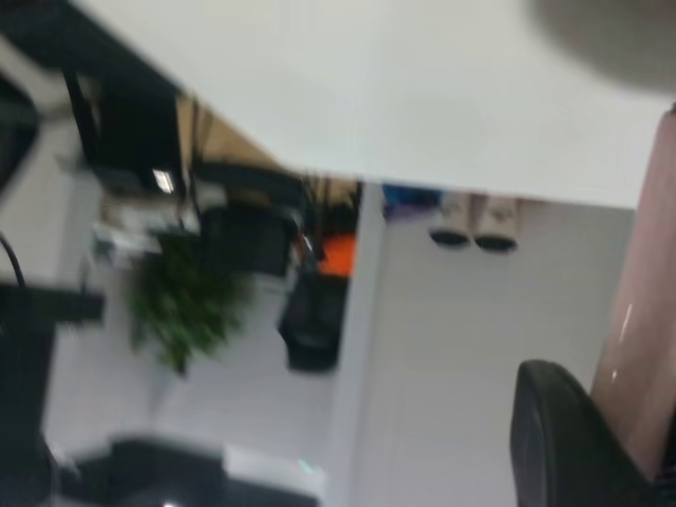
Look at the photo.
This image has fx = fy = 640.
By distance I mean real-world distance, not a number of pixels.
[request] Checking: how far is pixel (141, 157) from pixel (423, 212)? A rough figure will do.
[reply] Around 0.7 meters.
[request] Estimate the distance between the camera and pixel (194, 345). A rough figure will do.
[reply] Estimated at 3.7 meters.
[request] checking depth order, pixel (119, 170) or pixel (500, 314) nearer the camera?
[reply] It's pixel (500, 314).
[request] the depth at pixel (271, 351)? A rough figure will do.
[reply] Close to 3.6 meters.
